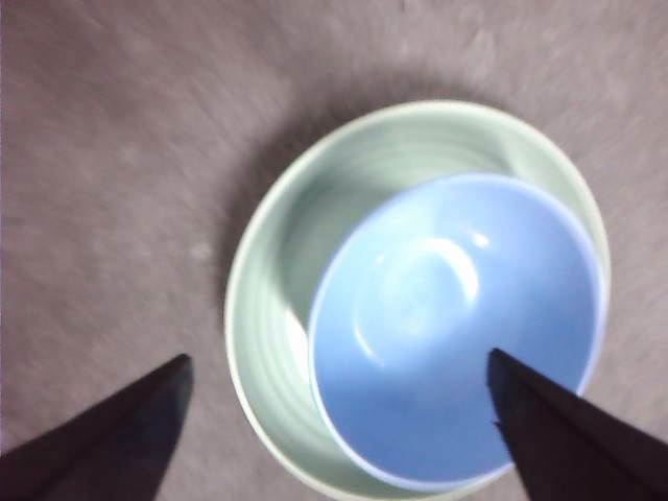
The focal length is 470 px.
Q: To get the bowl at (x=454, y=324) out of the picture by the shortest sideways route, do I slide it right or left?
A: right
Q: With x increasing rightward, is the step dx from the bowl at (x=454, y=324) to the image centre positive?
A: no
